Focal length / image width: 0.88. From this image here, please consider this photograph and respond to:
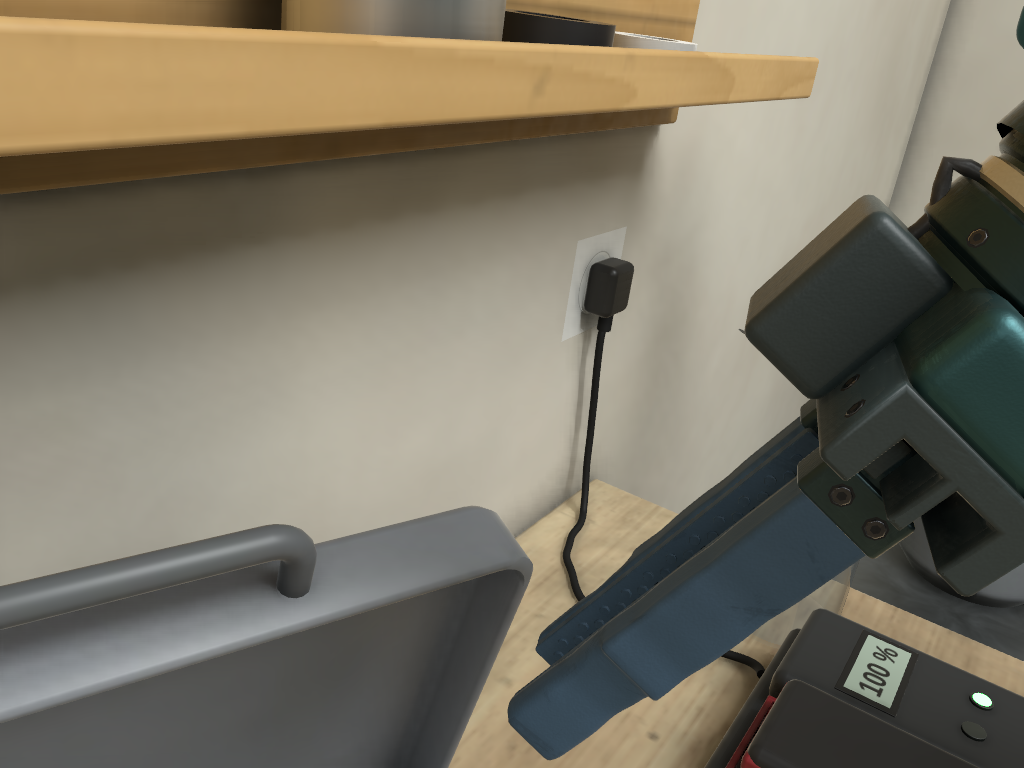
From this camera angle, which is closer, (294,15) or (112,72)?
(112,72)

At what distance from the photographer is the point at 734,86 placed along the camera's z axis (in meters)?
0.486

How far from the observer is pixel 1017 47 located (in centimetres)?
143.8

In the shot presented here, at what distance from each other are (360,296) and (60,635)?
0.846ft

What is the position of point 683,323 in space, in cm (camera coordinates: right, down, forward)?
(17.0, -6.0, 89.5)

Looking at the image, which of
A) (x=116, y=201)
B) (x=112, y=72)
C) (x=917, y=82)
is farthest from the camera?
(x=917, y=82)

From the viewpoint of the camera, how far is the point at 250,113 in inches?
8.78

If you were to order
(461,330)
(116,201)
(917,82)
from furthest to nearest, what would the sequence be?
(917,82)
(461,330)
(116,201)

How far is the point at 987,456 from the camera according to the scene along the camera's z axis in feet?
0.508

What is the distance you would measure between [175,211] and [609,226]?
1.285ft

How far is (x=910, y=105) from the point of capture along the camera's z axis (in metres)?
1.477

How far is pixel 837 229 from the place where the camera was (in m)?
0.187

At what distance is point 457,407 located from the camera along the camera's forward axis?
583 millimetres

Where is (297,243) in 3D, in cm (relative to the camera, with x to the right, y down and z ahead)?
(-9.8, -6.4, 41.5)

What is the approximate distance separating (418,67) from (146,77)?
93 millimetres

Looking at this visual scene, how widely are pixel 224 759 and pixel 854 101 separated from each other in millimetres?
1120

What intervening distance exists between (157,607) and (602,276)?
0.472 metres

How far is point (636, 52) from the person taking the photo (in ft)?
1.251

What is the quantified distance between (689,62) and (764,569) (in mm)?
307

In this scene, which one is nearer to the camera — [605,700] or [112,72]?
[112,72]

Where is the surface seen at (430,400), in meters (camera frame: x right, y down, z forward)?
(-0.050, 0.010, 0.553)

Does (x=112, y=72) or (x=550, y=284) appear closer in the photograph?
(x=112, y=72)

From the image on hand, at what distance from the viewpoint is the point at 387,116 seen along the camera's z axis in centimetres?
26.5
